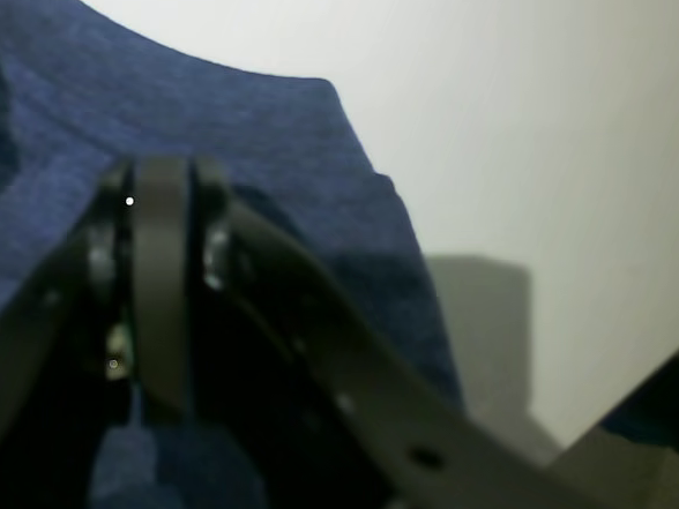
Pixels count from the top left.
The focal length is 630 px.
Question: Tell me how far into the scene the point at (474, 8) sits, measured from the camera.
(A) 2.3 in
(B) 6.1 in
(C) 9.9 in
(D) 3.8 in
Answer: B

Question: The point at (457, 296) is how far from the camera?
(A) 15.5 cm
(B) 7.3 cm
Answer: A

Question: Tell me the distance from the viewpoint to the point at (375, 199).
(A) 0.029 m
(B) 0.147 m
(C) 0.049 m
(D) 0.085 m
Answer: B

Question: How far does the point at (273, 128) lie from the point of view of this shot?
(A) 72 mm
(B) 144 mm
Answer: B

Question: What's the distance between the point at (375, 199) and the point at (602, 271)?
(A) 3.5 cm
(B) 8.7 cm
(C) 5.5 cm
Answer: C

